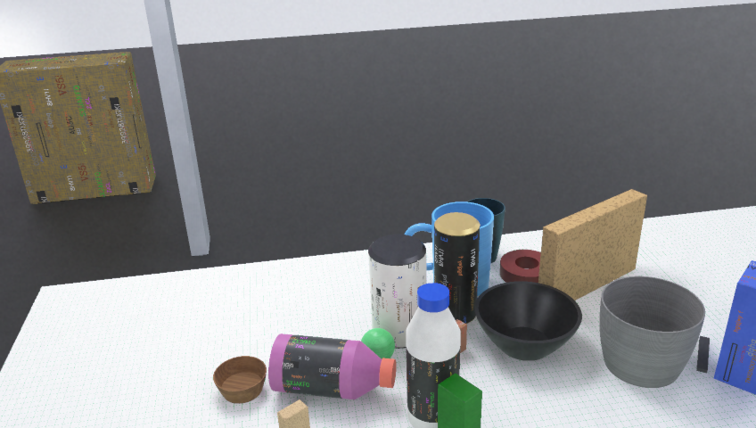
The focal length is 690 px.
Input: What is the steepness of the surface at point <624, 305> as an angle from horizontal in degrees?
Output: 83
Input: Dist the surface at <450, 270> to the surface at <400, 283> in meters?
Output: 0.074
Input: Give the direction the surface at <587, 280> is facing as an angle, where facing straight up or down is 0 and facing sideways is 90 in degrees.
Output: 90
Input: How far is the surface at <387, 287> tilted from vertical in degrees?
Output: 0
